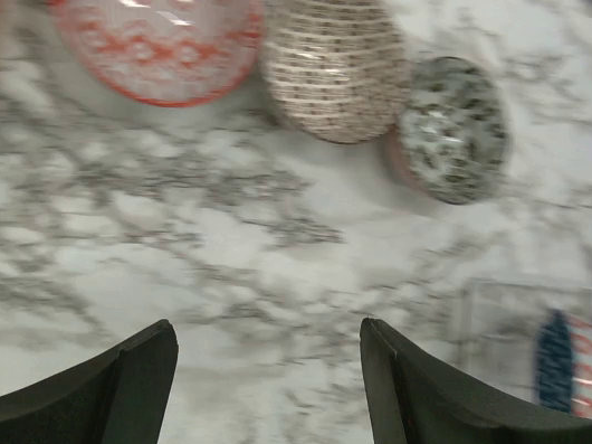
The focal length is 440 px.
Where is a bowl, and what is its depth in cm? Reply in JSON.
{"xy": [166, 53], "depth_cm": 29.9}
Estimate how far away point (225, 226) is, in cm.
33.2
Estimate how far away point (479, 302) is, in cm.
44.3
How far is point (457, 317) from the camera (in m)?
0.432
